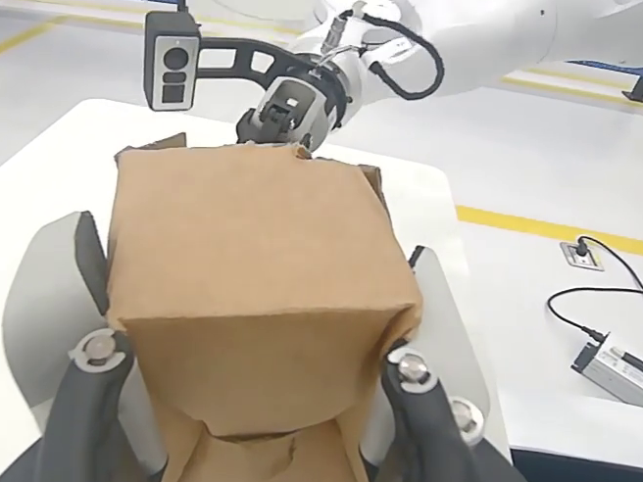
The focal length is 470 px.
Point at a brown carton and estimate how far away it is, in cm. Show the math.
Pixel: (265, 289)
Endpoints: (123, 329), (412, 329)
Size in pixels = 412 − 123 = 289 px
True size ≈ 6.4 cm
Depth = focal length × true size / size in pixels = 470 × 6.4 / 289 = 10.4 cm
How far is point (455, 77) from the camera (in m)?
0.378
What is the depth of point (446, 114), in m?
2.393
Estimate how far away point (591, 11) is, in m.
0.380
